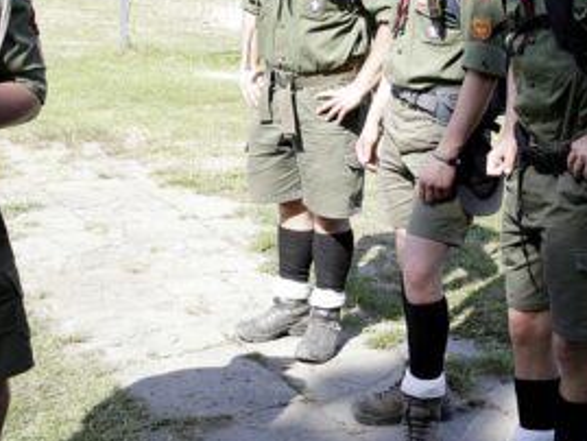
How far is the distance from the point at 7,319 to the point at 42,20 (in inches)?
622

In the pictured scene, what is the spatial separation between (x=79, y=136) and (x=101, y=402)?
5176 mm

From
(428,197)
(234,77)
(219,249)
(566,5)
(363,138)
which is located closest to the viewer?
(566,5)

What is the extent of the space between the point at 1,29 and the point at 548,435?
6.82 ft

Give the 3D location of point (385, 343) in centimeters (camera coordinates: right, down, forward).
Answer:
(41, 55, 505)

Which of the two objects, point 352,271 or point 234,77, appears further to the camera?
point 234,77

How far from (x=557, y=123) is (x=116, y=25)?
15451mm

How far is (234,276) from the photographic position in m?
5.99

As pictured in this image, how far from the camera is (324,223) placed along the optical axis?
4985 mm

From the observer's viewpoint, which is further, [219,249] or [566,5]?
[219,249]

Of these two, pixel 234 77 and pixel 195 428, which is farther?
pixel 234 77

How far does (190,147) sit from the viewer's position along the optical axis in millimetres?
9036

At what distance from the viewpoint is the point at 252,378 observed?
462 centimetres

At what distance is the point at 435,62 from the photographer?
399cm

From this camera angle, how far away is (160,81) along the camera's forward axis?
12168 millimetres

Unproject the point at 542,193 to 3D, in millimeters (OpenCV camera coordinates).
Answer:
(727, -79, 3242)

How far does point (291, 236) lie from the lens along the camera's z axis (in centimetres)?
516

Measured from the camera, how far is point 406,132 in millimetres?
4124

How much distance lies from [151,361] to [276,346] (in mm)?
569

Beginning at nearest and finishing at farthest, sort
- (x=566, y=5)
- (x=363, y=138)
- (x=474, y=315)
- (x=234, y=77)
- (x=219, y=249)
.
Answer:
(x=566, y=5) → (x=363, y=138) → (x=474, y=315) → (x=219, y=249) → (x=234, y=77)

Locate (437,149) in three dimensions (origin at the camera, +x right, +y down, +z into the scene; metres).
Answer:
(0.48, -0.24, 3.71)

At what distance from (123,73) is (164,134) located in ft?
11.2

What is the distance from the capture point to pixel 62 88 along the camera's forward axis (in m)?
11.4
